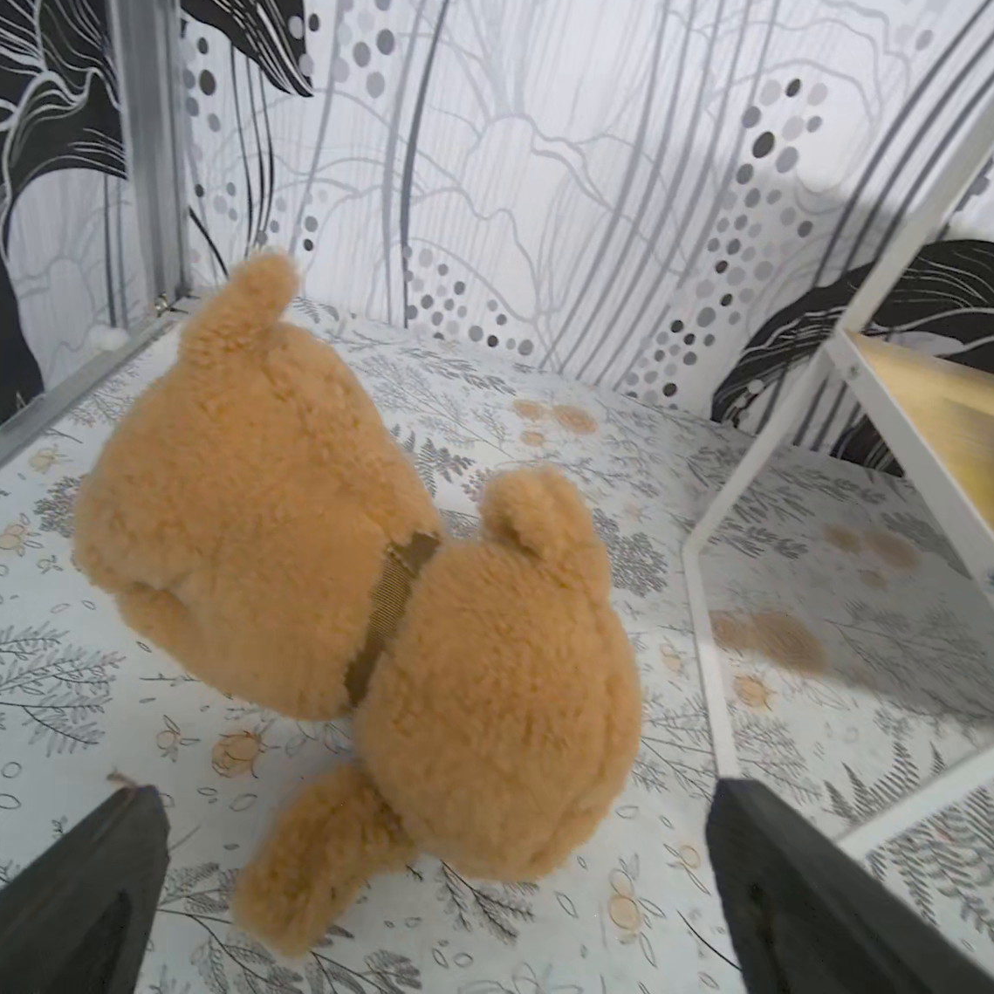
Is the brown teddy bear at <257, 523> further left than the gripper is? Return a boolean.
true
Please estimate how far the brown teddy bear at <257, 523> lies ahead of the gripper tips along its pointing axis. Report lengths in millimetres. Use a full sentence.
The forward offset of the brown teddy bear at <257, 523> from the gripper's fingertips along the gripper's pointing direction is 113mm.
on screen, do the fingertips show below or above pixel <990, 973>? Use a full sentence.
In the frame, the fingertips are above pixel <990, 973>.
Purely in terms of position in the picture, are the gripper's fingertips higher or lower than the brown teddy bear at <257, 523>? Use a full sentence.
The gripper's fingertips are lower in the picture.
